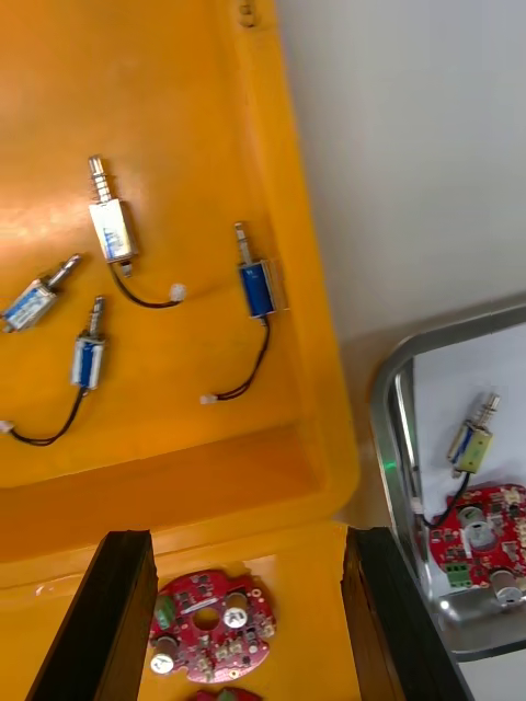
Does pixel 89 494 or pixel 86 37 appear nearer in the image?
pixel 86 37

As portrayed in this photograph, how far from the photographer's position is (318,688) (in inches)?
13.67

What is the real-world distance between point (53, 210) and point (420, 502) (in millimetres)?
295

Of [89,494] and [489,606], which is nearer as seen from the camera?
[89,494]

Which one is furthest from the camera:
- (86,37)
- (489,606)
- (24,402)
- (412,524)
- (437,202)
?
(489,606)

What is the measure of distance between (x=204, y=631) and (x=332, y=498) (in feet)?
0.592

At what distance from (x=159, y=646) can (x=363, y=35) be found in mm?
399

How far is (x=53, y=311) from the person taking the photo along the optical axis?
24.4 cm

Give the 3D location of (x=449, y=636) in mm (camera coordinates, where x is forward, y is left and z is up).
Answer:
(313, -145, -219)

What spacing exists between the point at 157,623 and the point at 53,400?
0.581ft

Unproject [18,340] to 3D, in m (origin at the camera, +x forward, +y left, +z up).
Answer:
(0.248, 0.136, 0.000)

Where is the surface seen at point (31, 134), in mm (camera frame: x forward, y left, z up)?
(216, 112, 104)

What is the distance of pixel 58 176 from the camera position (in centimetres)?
22.2

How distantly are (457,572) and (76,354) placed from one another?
30.2cm

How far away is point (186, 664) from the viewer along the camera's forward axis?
31.3 centimetres

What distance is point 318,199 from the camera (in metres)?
0.236

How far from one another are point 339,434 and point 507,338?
138 mm

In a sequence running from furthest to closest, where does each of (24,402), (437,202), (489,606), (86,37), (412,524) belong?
1. (489,606)
2. (412,524)
3. (24,402)
4. (437,202)
5. (86,37)

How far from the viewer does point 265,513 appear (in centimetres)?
21.5

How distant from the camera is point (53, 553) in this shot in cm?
21.7

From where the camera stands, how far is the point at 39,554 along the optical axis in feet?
0.715

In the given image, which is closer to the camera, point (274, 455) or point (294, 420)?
point (274, 455)

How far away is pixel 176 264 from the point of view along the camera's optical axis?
0.785 feet
